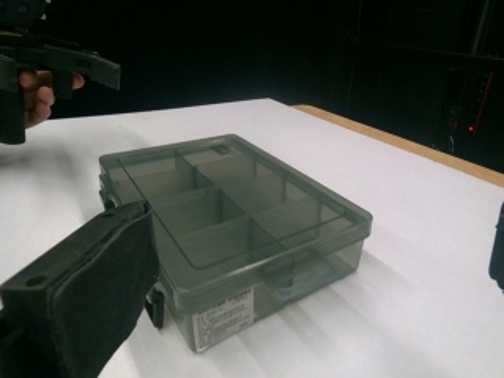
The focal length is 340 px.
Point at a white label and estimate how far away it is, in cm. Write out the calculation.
Position in the image: (227, 317)
Endpoints: (195, 333), (253, 306)
Span in the image = sqrt((253 - 195)^2 + (333 - 306)^2) = 64 px
Real span ≈ 3.4 cm
Distance from the camera = focal length * real span / span in the image = 340 * 3.4 / 64 = 18.1 cm
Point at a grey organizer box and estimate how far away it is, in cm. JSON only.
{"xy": [260, 235], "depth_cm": 22.0}
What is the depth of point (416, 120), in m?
1.721
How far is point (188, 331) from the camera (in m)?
0.173
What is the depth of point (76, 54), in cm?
34.6
